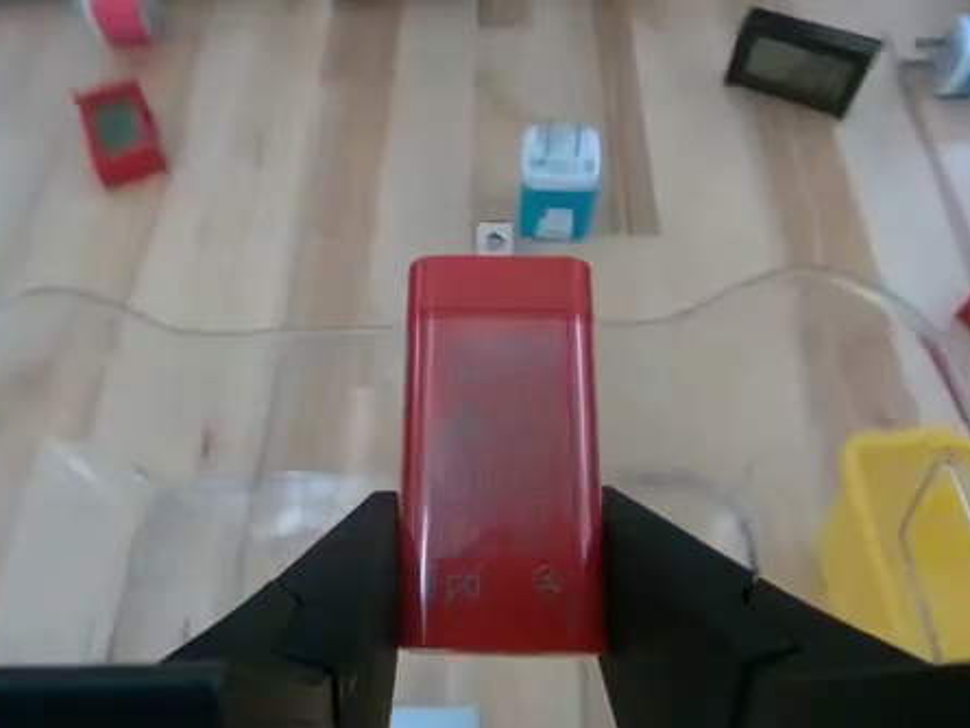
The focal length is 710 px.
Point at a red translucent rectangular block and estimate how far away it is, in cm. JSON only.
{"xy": [502, 491], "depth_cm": 9.6}
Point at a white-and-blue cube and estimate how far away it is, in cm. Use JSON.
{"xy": [561, 155], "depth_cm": 30.5}
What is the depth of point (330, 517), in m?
0.272
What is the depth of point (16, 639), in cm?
25.7
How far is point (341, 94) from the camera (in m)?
0.399
